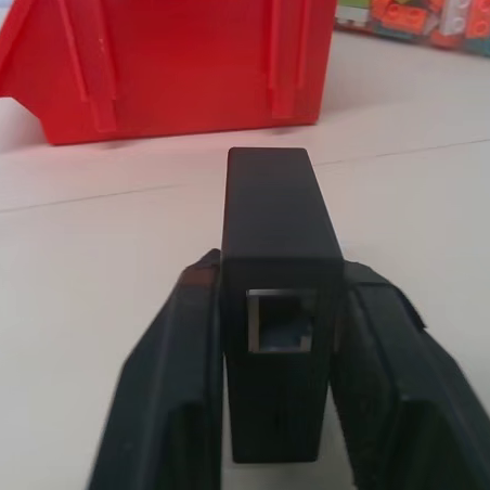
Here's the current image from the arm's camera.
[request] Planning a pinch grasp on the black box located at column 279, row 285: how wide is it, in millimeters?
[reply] 21 millimeters
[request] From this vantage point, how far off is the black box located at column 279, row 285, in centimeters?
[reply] 7.2 centimeters
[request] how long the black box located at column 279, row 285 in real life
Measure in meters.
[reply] 0.071 meters
